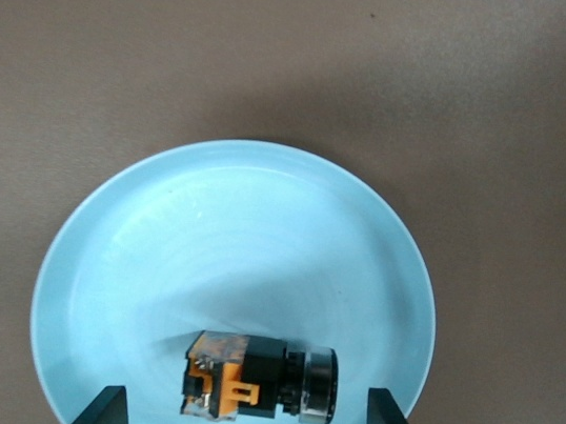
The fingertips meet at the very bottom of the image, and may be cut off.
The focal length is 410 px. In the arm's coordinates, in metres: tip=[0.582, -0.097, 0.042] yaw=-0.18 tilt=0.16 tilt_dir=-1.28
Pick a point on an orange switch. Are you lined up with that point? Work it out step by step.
Orange switch: at (259, 378)
Going straight down, the gripper lands at: (246, 399)
Error right in the image ≈ 0.005 m
Error up in the image ≈ 0.010 m
Image right, in the arm's axes = (cos(yaw), sin(yaw)) = (cos(-0.18), sin(-0.18)) = (0.984, -0.179)
Image up, in the arm's axes = (-sin(yaw), cos(yaw)) = (0.179, 0.984)
Move = error right × image right + error up × image up = 0.005 × (0.984, -0.179) + 0.010 × (0.179, 0.984) = (0.007, 0.009) m
Goal = tip + move = (0.582, -0.097) + (0.007, 0.009) = (0.589, -0.088) m
Length of the move = √(0.007² + 0.009²) = 0.011 m
Lined up (within 0.02 m)? 0.011 < 0.02, so yes
